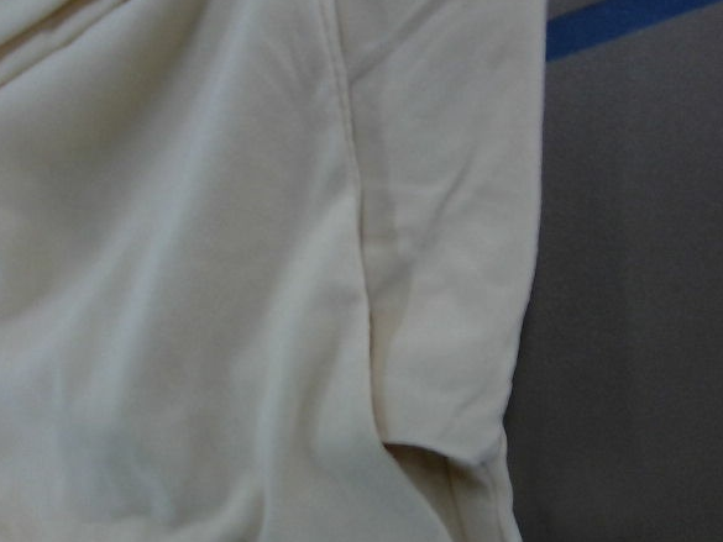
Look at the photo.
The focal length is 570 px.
Please report the distance between the lens and the spot at pixel (92, 417). In m, please.
The depth is 0.163m.
Depth to the spot at pixel (429, 280), please. In m, please.
The spot at pixel (429, 280) sits about 0.146m away.
Does the gap between the lens and the spot at pixel (47, 236) exceed 0.07m?
Yes.
Which is more close to camera, the spot at pixel (625, 6) or the spot at pixel (205, 488)?
The spot at pixel (625, 6) is the nearer one.
Estimate how far from the lens the spot at pixel (273, 375) is. In m, please.
Around 0.154m.
Depth of the spot at pixel (427, 103) from the viewer (m)?
About 0.147m from the camera.
